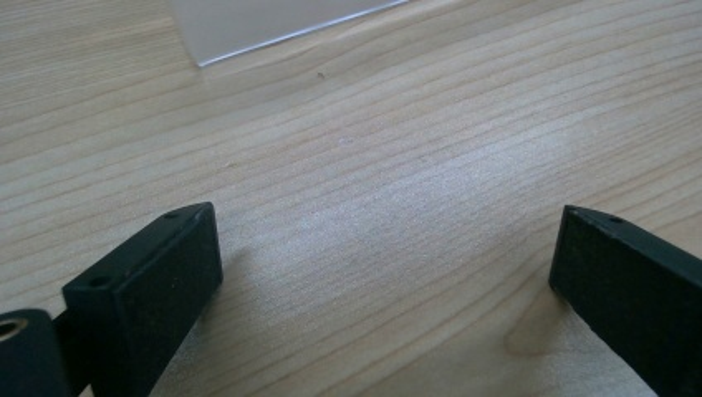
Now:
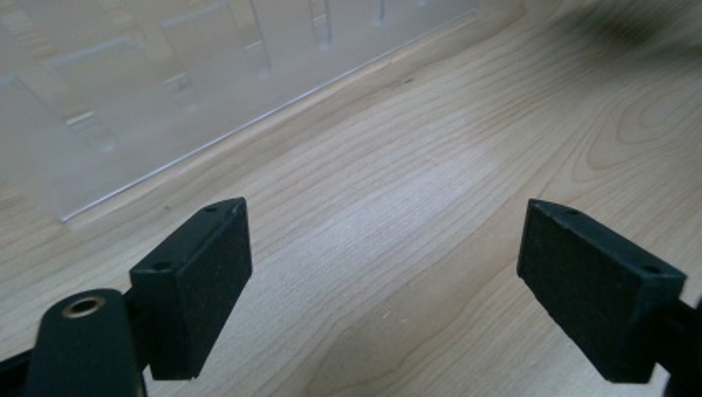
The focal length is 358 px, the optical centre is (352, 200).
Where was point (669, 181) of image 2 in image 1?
out of view
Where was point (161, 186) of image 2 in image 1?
[314, 48]
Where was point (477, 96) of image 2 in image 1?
out of view
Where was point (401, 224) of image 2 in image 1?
[634, 155]
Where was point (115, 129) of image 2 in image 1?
out of view
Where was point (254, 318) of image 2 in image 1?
[429, 231]
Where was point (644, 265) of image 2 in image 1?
on the gripper
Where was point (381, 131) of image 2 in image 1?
[605, 32]
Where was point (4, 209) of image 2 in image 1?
[136, 43]
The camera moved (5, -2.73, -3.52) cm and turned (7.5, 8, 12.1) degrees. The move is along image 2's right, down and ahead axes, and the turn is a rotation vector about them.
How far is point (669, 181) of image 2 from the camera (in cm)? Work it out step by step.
Match in image 1: out of view, so can't triangulate
Depth ≈ 18.3 cm
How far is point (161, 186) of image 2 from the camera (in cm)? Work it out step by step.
Match in image 1: (314, 48)
Lens distortion: small
With the camera's turn undone = (314, 48) rotated by (-7.5, -8, -12.1) degrees = (239, 113)
Disparity in x = 239 - 161 = 78 px
Pixels from centre = 239 - 352 = -113 px
Depth = (focal length × move right - pixels from centre × move ahead) / disparity = (358 × 5 - (-113) × (-3.52)) / 78 = (1790 - 397.76) / 78 = 1392.24 / 78 = 17.8 cm
